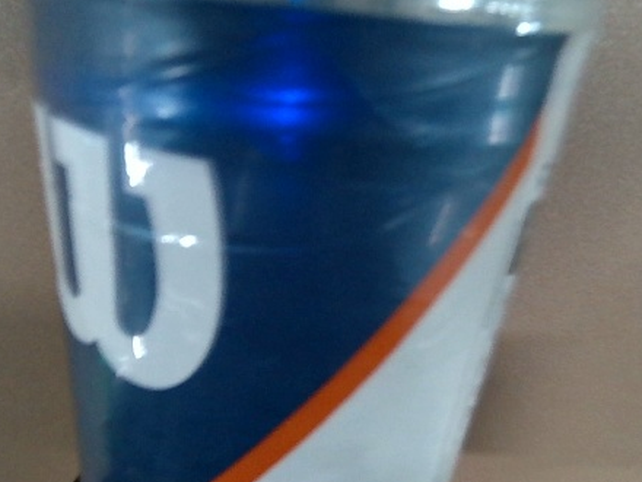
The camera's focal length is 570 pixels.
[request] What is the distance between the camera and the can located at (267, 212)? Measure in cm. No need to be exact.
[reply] The range from the camera to the can located at (267, 212) is 8 cm.
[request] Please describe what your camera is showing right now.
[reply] It is a blurry close-up of a shiny, wrapped container that is dark blue and white, with a diagonal orange stripe and a large white W-like letter on its left side.
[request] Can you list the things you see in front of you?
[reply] I see a shiny blue and white container with an orange stripe, against a plain brownish background.
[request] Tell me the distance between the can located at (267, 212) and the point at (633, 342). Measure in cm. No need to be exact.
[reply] Between the can located at (267, 212) and the point at (633, 342), the distance is 10 cm.
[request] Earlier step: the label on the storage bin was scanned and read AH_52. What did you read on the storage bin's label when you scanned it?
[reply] It read AH_52.
